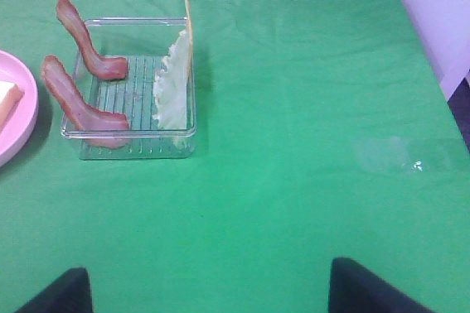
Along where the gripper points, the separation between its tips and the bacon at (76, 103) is 13.0 inches.
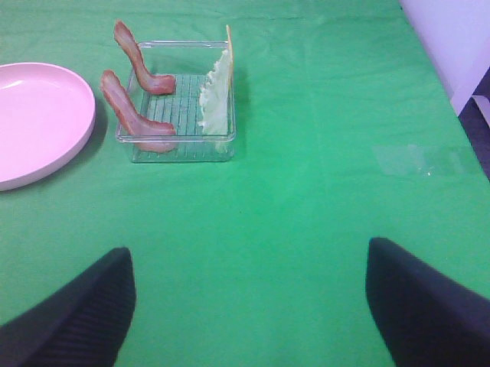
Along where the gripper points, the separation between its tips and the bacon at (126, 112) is 13.3 inches.
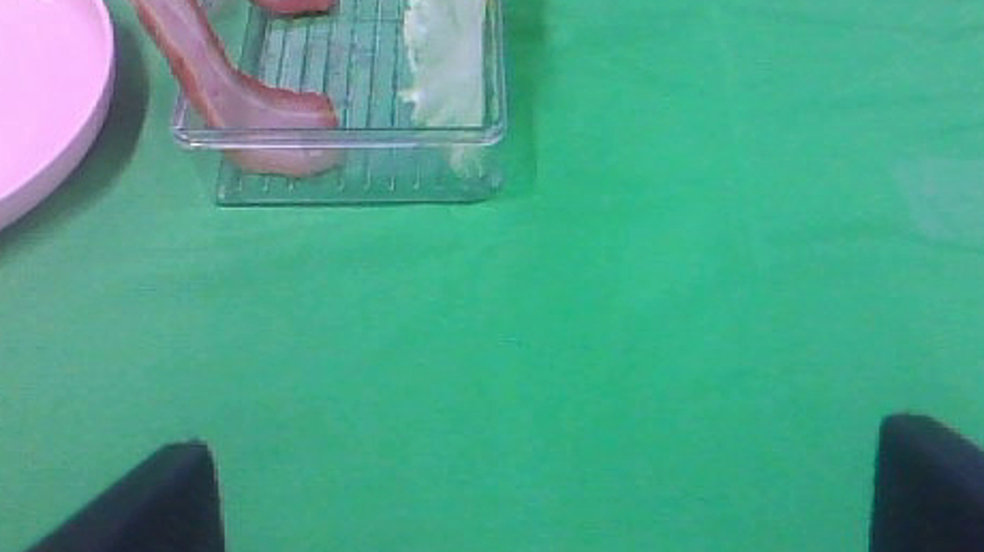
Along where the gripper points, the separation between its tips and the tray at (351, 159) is 13.0 inches.
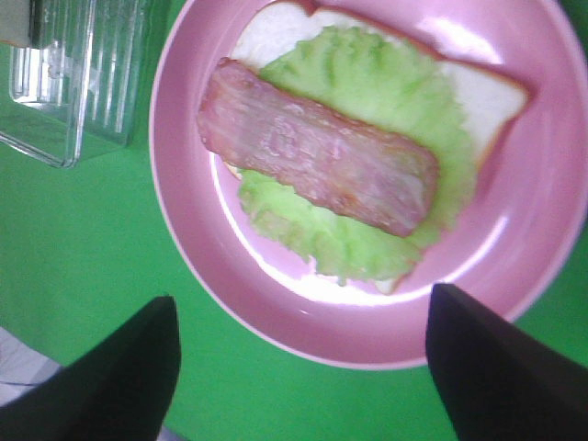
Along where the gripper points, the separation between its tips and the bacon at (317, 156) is 4.1 inches.
